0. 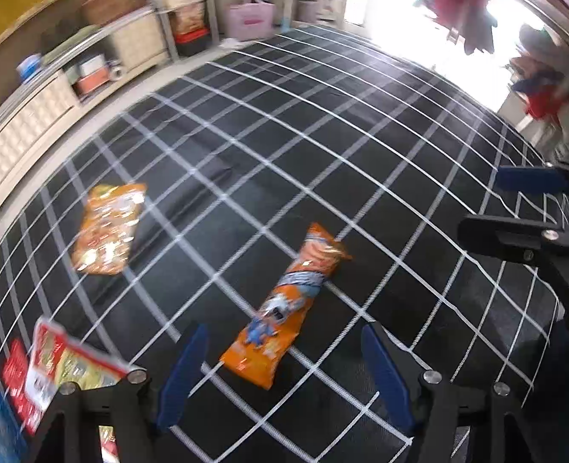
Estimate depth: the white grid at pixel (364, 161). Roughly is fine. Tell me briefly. Roughly 9 in from the viewpoint.
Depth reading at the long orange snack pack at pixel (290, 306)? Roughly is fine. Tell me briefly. It's 6 in away.
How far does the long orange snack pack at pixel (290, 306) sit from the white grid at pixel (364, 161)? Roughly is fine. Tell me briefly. Around 6 in.
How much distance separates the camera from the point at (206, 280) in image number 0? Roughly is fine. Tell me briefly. Roughly 7 in.
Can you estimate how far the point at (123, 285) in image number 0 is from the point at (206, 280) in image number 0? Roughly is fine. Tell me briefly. The distance is about 3 in.
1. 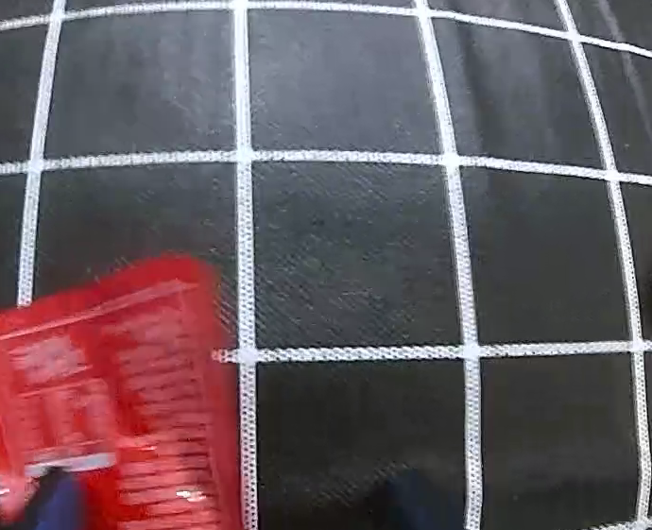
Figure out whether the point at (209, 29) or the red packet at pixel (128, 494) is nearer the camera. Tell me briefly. The red packet at pixel (128, 494) is in front.
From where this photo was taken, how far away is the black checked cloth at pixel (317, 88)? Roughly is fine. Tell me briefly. Roughly 5 in.
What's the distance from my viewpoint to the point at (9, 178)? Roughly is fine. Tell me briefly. It's 5 in away.
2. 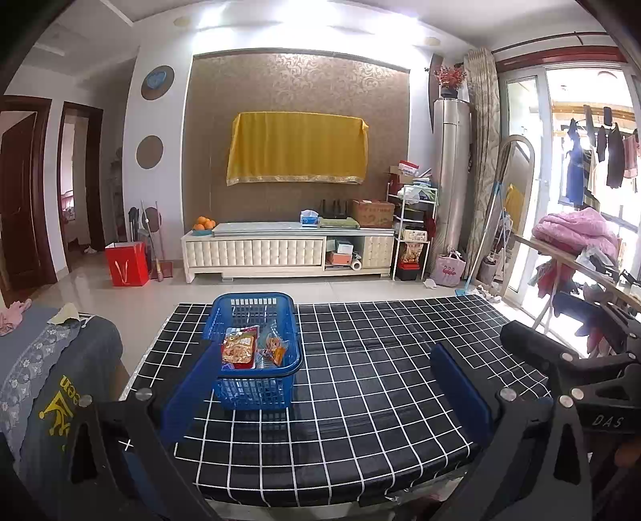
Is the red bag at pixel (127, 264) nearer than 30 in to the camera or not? no
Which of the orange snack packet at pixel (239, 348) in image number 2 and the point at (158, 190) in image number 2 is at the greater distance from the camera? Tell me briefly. I'd go with the point at (158, 190) in image number 2.
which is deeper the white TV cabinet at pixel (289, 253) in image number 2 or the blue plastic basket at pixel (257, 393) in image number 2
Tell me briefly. The white TV cabinet, by depth.
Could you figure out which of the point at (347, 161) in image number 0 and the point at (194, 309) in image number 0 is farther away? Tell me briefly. Looks like the point at (347, 161) in image number 0.
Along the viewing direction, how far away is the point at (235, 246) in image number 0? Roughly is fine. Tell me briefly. It's roughly 8 in from the lens.
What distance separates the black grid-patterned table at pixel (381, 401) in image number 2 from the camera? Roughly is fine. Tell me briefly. 17 in.
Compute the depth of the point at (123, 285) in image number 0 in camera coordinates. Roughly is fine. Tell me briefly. The depth is 7 in.
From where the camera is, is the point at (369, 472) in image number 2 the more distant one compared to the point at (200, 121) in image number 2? no
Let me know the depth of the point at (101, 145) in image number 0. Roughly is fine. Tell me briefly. That's 10 in.
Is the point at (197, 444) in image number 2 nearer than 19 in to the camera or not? yes
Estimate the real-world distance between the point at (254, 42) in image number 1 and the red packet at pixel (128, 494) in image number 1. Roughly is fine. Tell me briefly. ~4 in
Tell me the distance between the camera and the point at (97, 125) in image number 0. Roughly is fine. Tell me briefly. Maybe 39 in.
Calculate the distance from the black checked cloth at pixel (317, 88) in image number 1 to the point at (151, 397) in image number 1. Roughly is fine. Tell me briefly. About 3 in apart.
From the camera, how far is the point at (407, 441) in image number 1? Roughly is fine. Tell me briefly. Roughly 5 in.
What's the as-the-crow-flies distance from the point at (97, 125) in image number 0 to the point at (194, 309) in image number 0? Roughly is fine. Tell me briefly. They're about 52 in apart.
